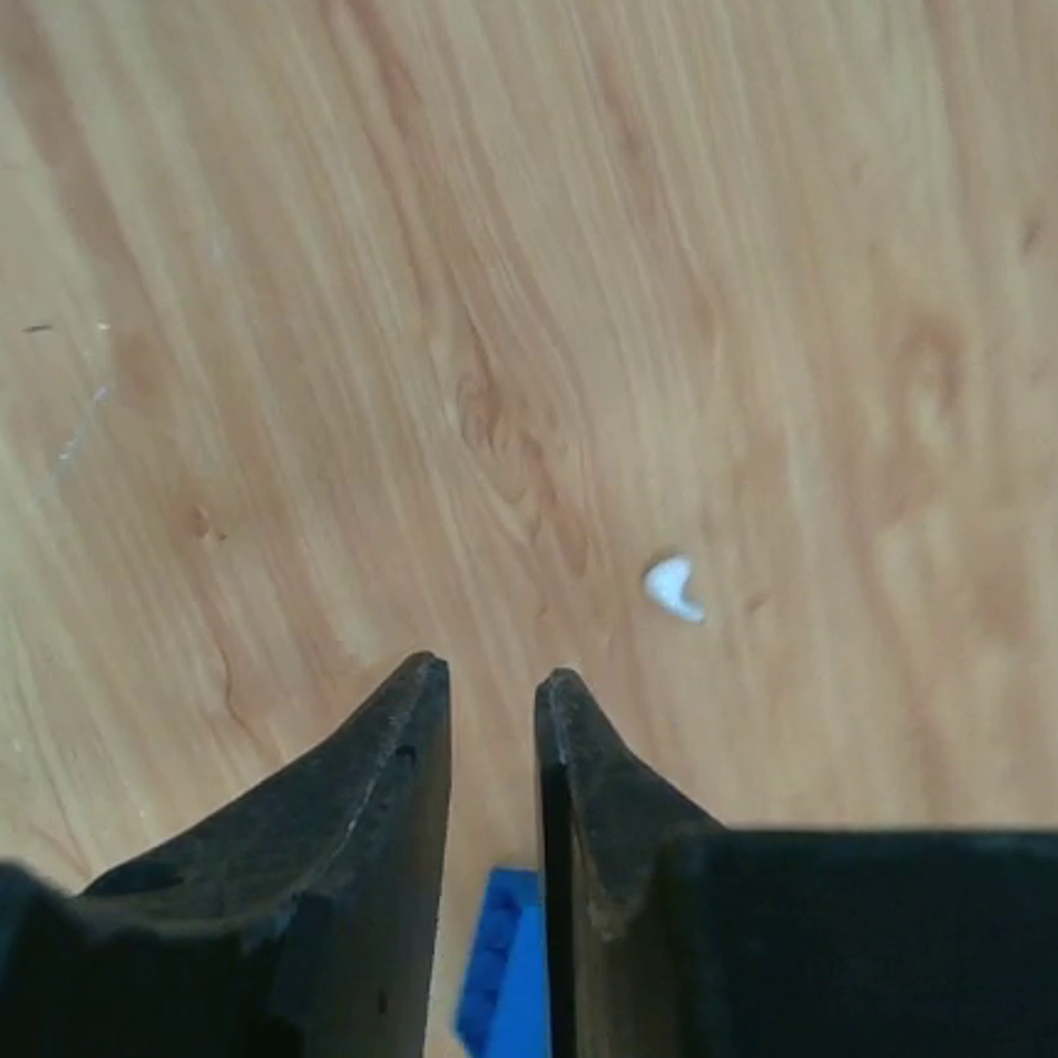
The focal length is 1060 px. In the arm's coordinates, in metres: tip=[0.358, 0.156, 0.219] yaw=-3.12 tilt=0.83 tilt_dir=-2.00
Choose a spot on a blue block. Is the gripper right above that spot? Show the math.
Blue block: pixel (501, 1010)
Where the gripper would land: (240, 527)
Error right in the picture ≈ 0.075 m
Error up in the picture ≈ -0.169 m
Picture right, in the arm's axes = (cos(yaw), sin(yaw)) = (cos(-3.12), sin(-3.12)) = (-1.000, -0.022)
Picture up, in the arm's axes = (-sin(yaw), cos(yaw)) = (0.022, -1.000)
Move = error right × picture right + error up × picture up = 0.075 × (-1.000, -0.022) + (-0.169) × (0.022, -1.000) = (-0.079, 0.167) m
New position = tip + move = (0.358, 0.156) + (-0.079, 0.167) = (0.279, 0.323) m
Distance to move = √((-0.079)² + 0.167²) = 0.185 m
Lined up (within 0.02 m)? 0.185 ≥ 0.02, so no
